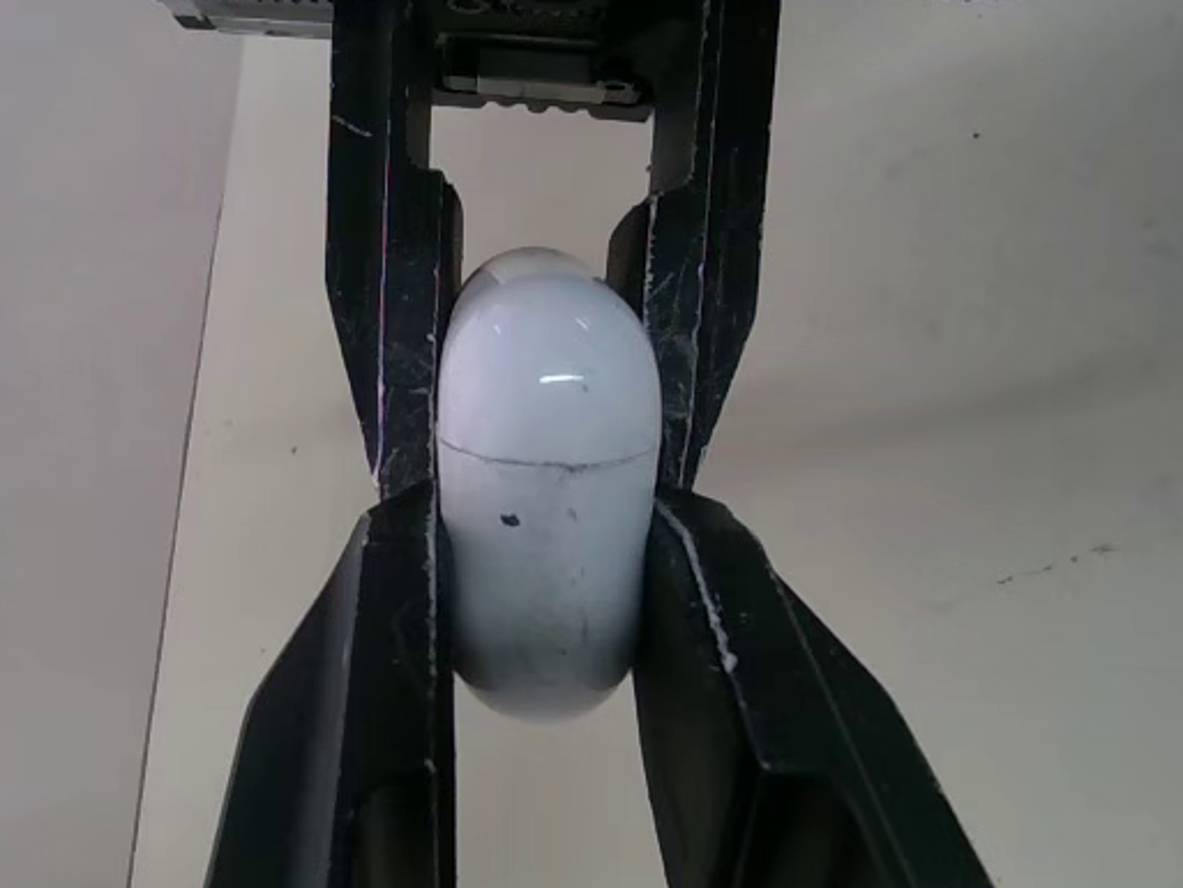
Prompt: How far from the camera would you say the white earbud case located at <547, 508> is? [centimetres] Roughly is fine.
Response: 8 centimetres

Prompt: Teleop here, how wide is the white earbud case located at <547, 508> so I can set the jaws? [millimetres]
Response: 19 millimetres

